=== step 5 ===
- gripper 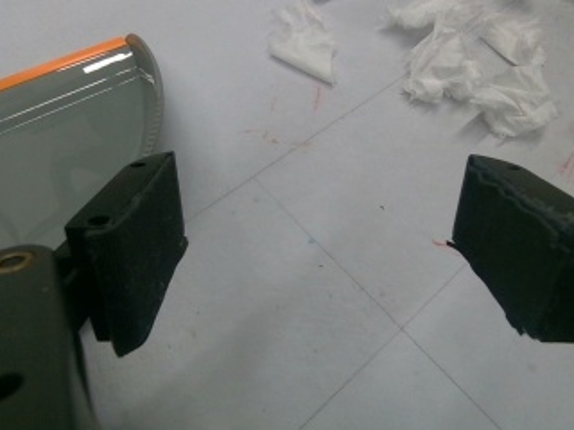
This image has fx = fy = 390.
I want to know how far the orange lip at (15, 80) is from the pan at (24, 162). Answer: 5.8 cm
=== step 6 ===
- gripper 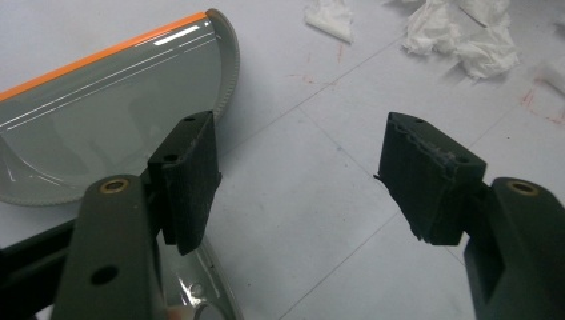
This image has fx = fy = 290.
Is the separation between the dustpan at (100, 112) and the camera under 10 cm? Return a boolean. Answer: False
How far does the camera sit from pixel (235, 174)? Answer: 17.3 cm
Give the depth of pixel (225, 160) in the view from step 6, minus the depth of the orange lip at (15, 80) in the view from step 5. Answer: -3.5 cm
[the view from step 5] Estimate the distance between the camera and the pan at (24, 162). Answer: 18.8 cm
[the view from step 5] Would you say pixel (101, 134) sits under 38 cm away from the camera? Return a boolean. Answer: True
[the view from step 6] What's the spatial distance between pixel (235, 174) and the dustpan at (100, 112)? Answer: 11.0 cm
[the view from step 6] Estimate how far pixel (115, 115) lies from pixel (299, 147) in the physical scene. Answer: 12.9 cm
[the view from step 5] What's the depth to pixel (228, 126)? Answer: 19.9 cm
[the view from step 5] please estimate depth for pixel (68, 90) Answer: 21.0 cm
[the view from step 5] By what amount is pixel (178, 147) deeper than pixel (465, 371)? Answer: 5.4 cm
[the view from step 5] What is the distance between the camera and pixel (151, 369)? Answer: 14.0 cm
